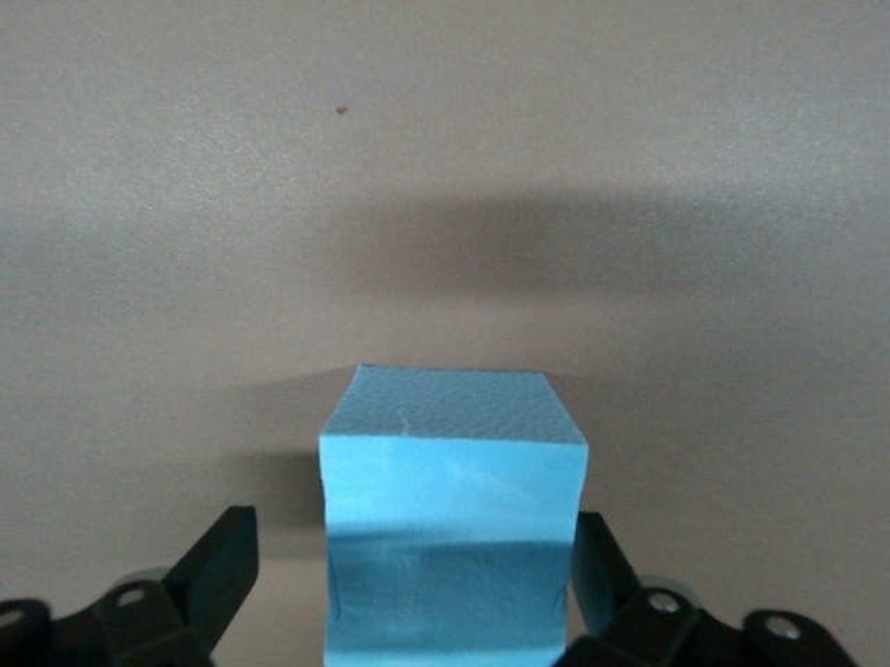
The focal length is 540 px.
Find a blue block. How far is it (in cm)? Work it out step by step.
Position in the image: (452, 468)
Edges: (326, 516), (575, 516)
Span in pixels = 575 − 326 = 249 px
Actual span ≈ 5.5 cm
Depth = focal length × actual span / span in pixels = 540 × 5.5 / 249 = 11.9 cm
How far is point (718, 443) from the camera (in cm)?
17.7
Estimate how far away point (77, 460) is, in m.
0.167
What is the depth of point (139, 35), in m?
0.143
